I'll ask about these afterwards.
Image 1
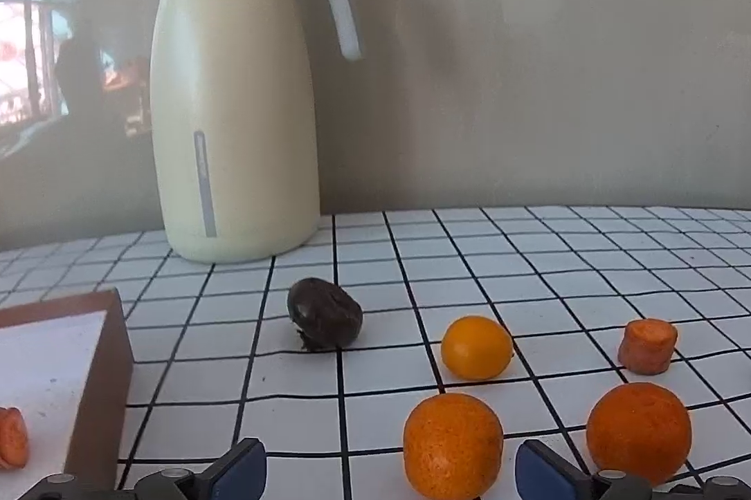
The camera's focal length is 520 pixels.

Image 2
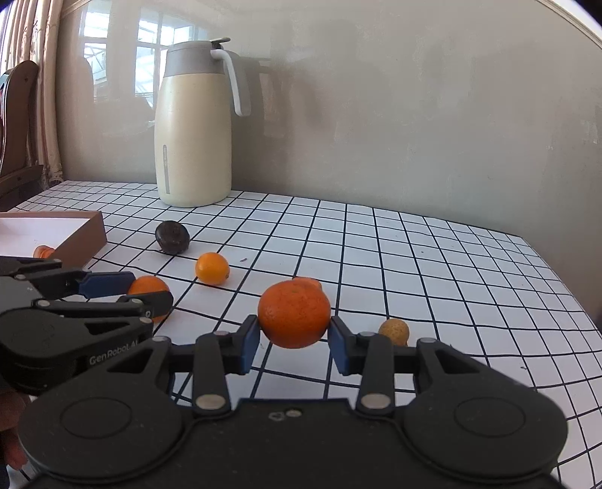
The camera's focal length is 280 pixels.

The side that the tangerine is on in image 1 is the right.
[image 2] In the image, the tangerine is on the left.
